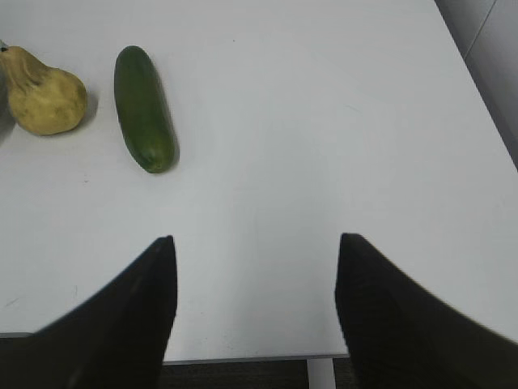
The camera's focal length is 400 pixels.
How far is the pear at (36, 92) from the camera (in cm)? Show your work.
Real size ~ 6.5 cm
Opposite edges: (19, 125), (50, 66)
Size in pixels = sqrt((50 - 19)**2 + (125 - 66)**2) = 67 px
Depth = focal length * real size / size in pixels = 400 * 6.5 / 67 = 38.8 cm
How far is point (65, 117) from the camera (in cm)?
39.6
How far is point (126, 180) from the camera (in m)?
0.393
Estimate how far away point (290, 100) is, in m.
0.455
